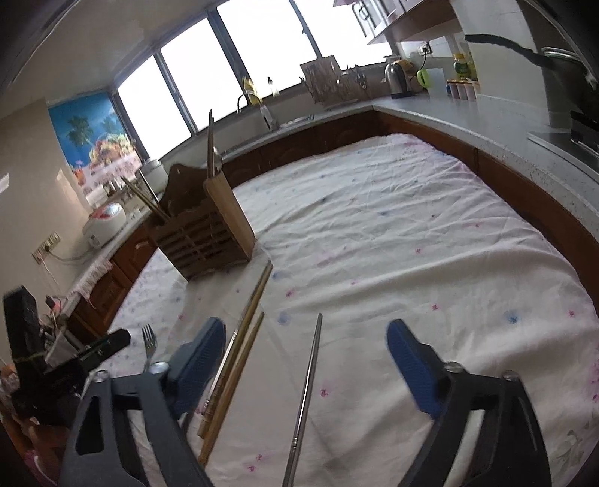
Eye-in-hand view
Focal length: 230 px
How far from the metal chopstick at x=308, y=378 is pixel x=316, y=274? 12.7 cm
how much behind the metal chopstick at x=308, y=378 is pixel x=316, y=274 9.6 cm
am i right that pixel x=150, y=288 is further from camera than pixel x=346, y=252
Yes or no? Yes
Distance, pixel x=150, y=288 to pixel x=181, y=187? 24.4 cm
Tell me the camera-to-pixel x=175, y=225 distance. 31.2 cm
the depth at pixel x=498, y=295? 15.2 cm
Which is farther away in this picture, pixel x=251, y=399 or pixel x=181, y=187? Pixel x=181, y=187
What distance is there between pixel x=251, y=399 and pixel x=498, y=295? 24.6 cm
